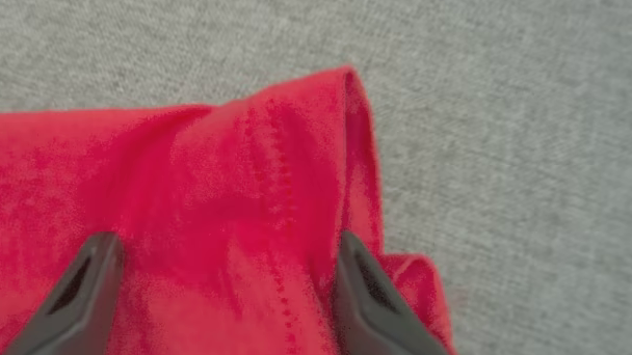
Between the surface at (425, 10) and the surface at (160, 80), the distance is 6.4 centimetres.
From where the picture was taken, the surface at (447, 202) is about 11.0 centimetres away.
The depth of the surface at (570, 169) is 11.7 centimetres.
The camera depth at the surface at (425, 10) is 13.1 centimetres.
